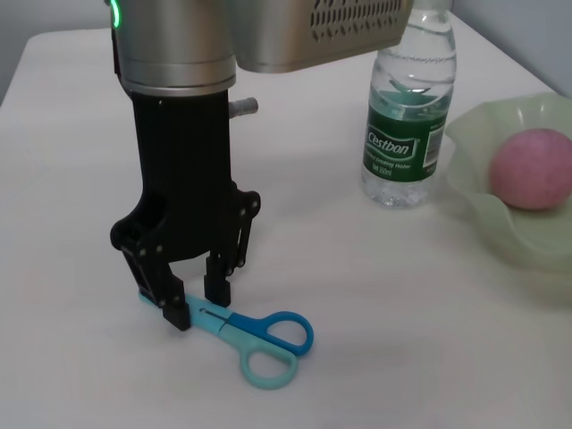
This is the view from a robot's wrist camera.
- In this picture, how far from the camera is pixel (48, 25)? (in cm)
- Around 74.6 centimetres.
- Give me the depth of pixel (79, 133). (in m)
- Around 0.534 metres.
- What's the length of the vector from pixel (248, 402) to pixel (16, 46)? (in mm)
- Around 662 millimetres.
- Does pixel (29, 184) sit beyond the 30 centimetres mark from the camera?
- Yes.
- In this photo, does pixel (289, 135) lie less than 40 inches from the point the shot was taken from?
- Yes.
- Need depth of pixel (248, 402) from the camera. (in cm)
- Around 30.7 centimetres.
